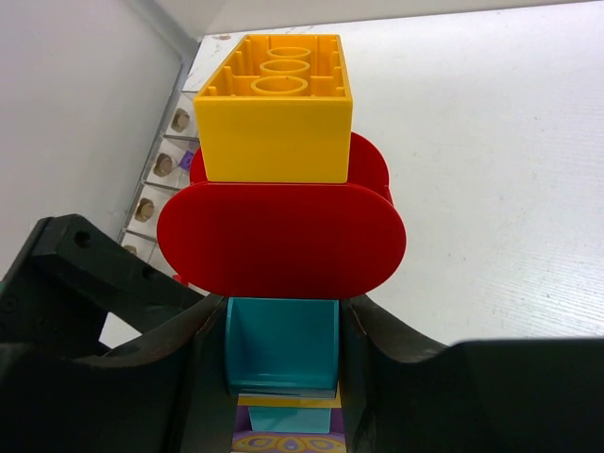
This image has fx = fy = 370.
estimated depth of the point at <141, 172>	765 millimetres
distance camera to the legos at <279, 236>	88 millimetres
depth at the point at <284, 180>	83 millimetres
